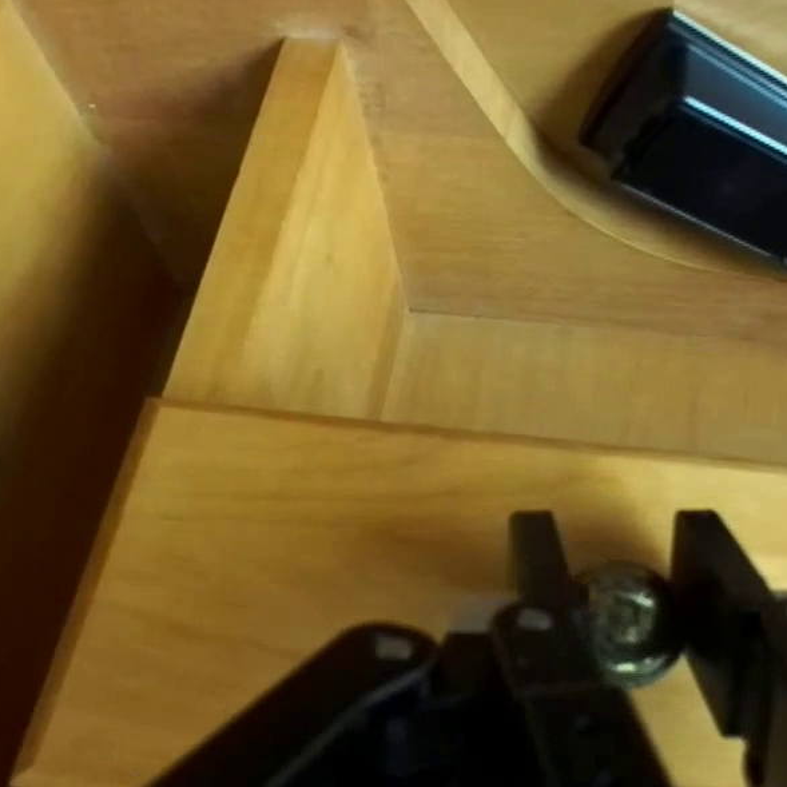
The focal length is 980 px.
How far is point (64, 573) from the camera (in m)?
0.341
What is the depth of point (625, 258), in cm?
34.6
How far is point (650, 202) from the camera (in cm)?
30.1
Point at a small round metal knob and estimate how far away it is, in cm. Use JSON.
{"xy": [632, 623], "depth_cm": 16.2}
